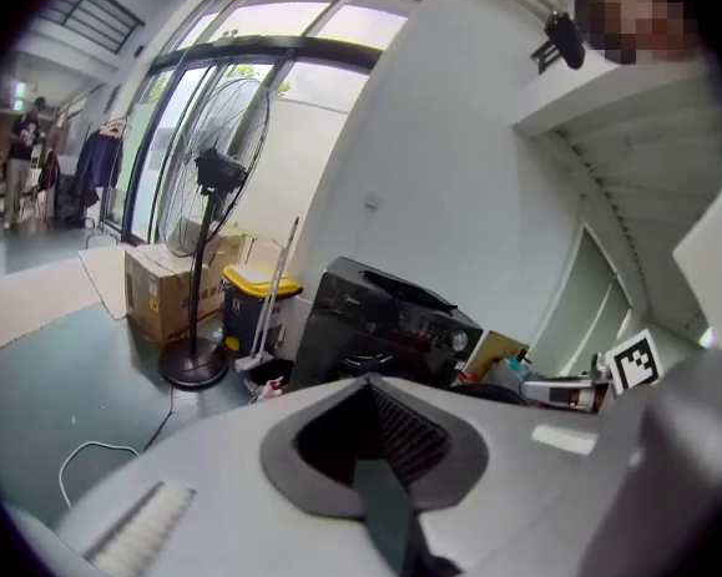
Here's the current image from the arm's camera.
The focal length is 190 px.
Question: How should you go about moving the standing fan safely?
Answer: Make sure it is switched off, then hold it by the pole and keep it upright, minding the cord and staying clear of the blades.

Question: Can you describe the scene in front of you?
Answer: I see a bright indoor space with white walls, a grey-green floor and tall glass doors. A black standing fan, a cardboard box, a bin and a black appliance stand near the wall. Clothes hang further back on the left, where a person is standing.

Question: Checking: how far is the machine at (388, 325) from my camera right now, in inches? Use a full sentence.
Answer: The depth of the machine at (388, 325) is 21.7 inches.

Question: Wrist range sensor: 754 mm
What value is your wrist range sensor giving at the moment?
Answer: My wrist range sensor reads 754 mm.

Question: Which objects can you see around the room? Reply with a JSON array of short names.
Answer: ["standing fan", "cardboard box", "bin with yellow lid", "black appliance", "hanging clothes", "black-and-white square marker", "white cable", "glass doors"]

